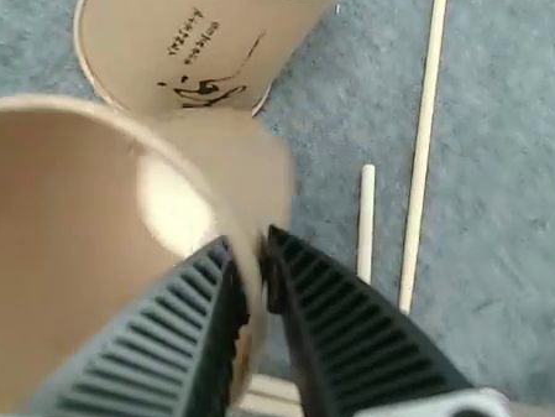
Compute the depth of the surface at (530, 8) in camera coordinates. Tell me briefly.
Relative to the camera, the surface at (530, 8) sits at a depth of 11.8 in.

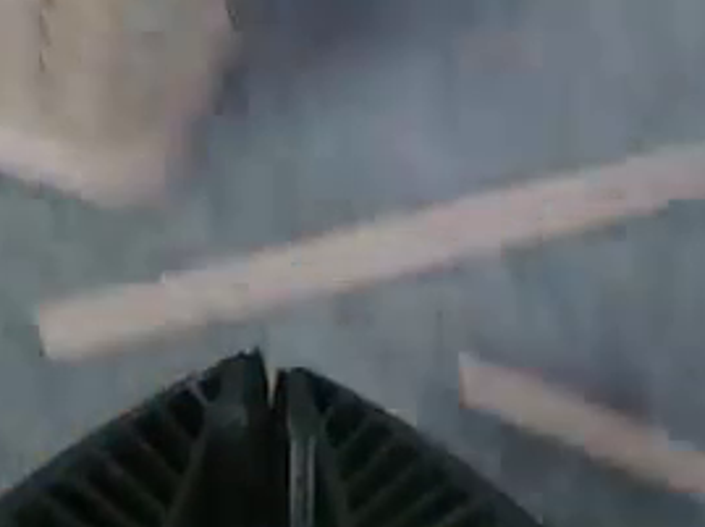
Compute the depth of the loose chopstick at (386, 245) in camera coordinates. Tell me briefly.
Relative to the camera, the loose chopstick at (386, 245) sits at a depth of 11.6 in.

